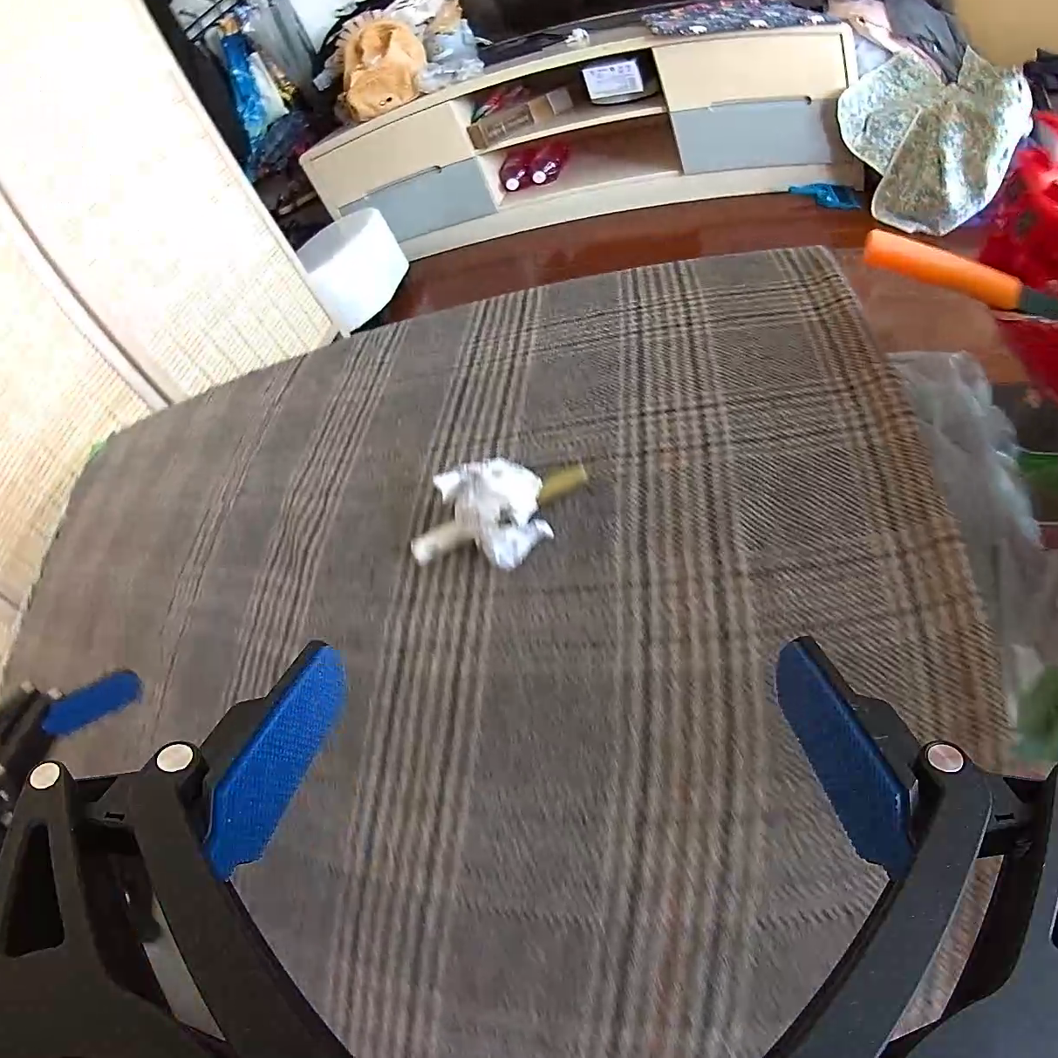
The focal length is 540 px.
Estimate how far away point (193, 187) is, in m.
0.736
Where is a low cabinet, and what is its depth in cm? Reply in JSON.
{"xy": [583, 141], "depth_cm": 135.8}
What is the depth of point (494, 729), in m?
0.220
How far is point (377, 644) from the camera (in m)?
0.264
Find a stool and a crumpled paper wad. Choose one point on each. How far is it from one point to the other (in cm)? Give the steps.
Stool: pixel (352, 268), depth ≈ 115.4 cm
Crumpled paper wad: pixel (494, 509), depth ≈ 24.3 cm
Offset across the image ≈ 73.0 cm
Depth offset = 115.4 - 24.3 = 91.1 cm
Straight-line distance = sqrt(offset across the image^2 + depth offset^2) = sqrt(73.0^2 + 91.1^2) = 116.7 cm
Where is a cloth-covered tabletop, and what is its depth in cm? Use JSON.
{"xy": [645, 464], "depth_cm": 27.8}
